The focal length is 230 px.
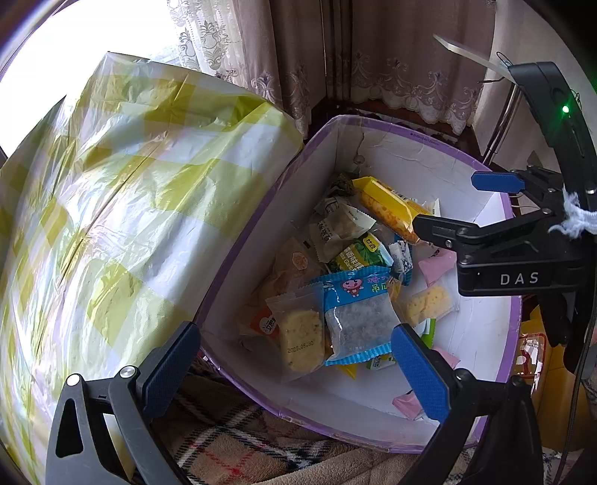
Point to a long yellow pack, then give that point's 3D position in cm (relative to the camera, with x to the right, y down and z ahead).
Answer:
(388, 209), at (10.9, -5.6, 24.8)

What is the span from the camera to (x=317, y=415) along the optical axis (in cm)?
13.6

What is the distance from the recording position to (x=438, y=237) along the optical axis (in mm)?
118

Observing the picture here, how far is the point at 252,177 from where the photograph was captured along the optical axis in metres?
0.164

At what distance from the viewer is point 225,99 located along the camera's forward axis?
0.661ft

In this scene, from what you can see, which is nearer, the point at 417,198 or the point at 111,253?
the point at 111,253

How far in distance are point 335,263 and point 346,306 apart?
0.197ft

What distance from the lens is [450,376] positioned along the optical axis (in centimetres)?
5.9

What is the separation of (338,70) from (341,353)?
1.524m

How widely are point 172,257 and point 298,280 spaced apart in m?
0.118

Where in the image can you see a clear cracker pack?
(300,336)

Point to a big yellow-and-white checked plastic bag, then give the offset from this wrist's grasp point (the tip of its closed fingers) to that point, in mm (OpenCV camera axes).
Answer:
(131,194), offset (-165, -98, 54)

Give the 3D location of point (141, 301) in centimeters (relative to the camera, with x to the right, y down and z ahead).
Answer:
(-10.2, 2.9, 12.7)

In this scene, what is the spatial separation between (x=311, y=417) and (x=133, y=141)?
35.0 centimetres

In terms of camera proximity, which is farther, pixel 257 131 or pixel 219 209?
pixel 257 131

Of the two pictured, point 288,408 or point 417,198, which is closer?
point 288,408

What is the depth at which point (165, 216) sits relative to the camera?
155 millimetres

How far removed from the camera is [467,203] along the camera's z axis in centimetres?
25.2

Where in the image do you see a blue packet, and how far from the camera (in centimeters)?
(358,313), 18.1 centimeters

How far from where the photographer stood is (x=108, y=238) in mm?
161

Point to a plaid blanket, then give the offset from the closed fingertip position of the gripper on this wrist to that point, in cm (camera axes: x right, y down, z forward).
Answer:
(231,448), offset (-4.5, 10.2, -1.2)

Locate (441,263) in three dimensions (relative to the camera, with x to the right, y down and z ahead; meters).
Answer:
(0.184, 0.008, 0.247)
